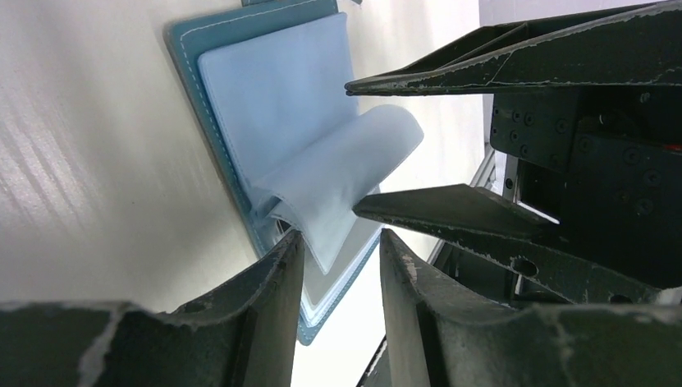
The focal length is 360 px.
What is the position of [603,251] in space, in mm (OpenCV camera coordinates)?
(95, 21, 126)

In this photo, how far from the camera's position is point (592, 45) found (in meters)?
0.106

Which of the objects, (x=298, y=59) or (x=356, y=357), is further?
(x=356, y=357)

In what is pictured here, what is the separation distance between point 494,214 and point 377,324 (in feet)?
0.491

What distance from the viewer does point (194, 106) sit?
0.128 m

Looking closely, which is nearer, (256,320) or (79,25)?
(256,320)

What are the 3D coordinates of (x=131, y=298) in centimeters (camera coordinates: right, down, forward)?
(-6.7, 3.4, 11.4)

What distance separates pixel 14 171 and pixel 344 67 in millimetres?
153

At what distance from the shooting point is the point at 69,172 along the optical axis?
9.8 cm

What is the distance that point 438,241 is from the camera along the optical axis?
0.388m

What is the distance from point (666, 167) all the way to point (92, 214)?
17.6 cm

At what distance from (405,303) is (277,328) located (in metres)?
0.032

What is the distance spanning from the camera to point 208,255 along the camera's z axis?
0.450 feet

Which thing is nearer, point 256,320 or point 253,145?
point 256,320

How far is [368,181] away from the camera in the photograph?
0.580 feet

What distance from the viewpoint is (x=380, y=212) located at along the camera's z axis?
0.539 feet

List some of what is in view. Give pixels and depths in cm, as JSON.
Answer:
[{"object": "card holder", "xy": [263, 94], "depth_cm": 14.9}]

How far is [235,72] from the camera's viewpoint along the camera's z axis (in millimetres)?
136
